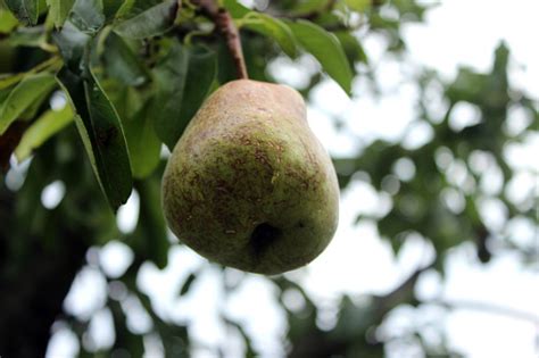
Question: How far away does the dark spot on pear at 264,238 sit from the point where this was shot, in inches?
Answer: The dark spot on pear at 264,238 sits about 17.3 in away.

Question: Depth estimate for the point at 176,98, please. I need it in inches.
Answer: The point at 176,98 sits about 20.1 in away.

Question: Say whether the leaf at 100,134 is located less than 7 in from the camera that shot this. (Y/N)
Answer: N

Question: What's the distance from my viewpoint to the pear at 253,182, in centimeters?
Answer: It's about 41.5 cm away.

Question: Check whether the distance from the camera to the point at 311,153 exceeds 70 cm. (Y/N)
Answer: N

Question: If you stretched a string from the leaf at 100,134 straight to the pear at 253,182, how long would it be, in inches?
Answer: 2.8 in

